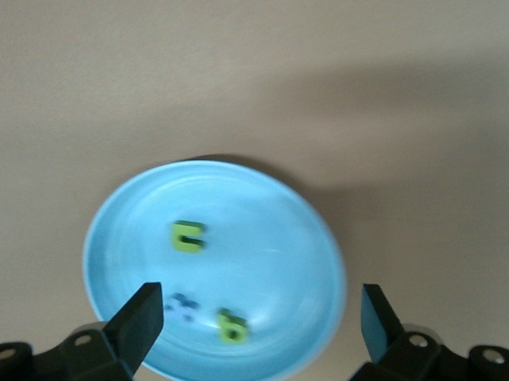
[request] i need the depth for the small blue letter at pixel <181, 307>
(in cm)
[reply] approximately 29 cm
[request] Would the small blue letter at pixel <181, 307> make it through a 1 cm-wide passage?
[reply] no
